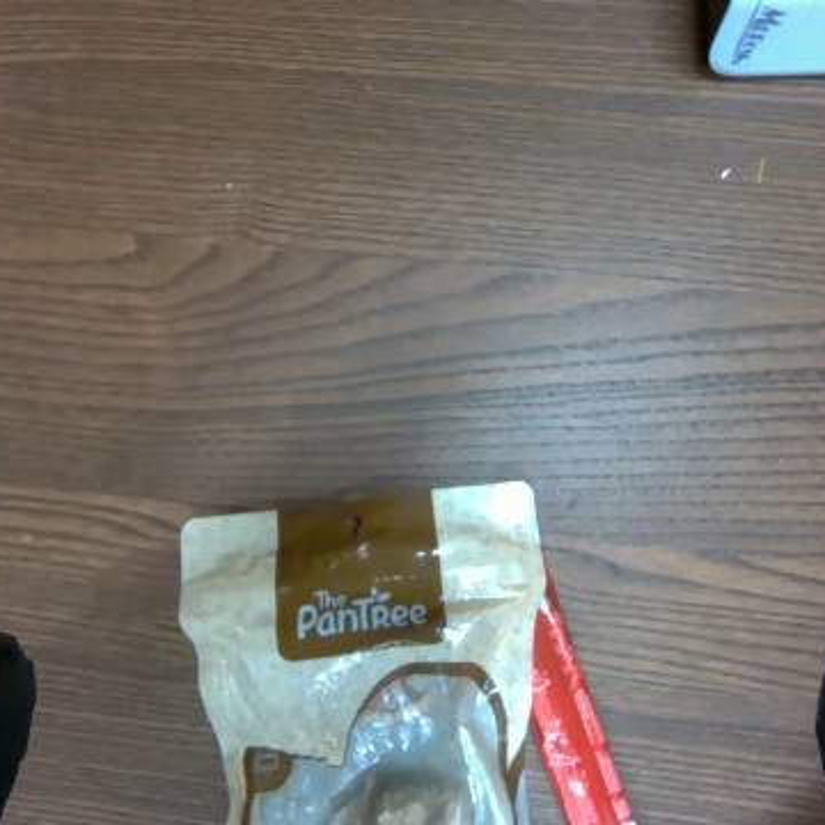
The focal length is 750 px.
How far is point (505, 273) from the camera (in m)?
0.34
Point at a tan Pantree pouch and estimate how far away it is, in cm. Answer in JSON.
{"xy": [358, 608], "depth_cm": 30.6}
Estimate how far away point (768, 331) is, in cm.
33.9
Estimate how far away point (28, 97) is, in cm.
36.1
